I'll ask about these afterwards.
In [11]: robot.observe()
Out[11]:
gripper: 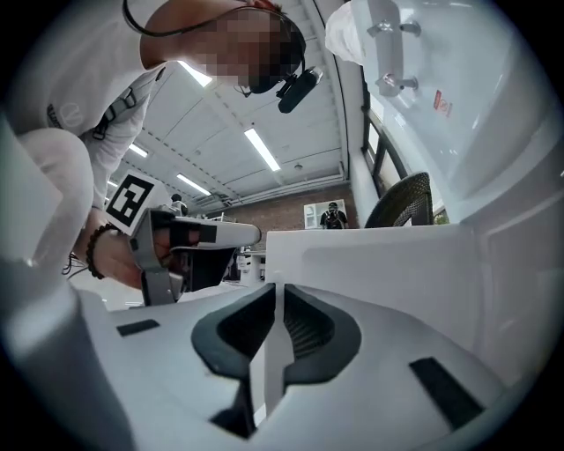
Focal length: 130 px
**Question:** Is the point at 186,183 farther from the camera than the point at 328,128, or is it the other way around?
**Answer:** the point at 186,183

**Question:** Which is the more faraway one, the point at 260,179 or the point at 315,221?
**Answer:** the point at 260,179

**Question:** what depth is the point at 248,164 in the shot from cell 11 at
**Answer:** 3.14 meters

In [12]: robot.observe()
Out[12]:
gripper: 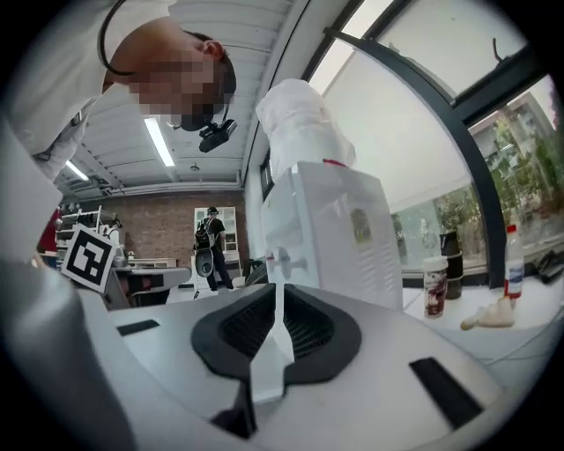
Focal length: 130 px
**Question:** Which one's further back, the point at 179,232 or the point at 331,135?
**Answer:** the point at 179,232

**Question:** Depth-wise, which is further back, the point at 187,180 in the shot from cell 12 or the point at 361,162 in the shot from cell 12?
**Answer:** the point at 187,180 in the shot from cell 12

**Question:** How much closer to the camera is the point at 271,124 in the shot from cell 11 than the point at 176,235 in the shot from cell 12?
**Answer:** 0.57 meters

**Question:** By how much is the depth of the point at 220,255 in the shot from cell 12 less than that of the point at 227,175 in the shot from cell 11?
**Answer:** 1.50 meters

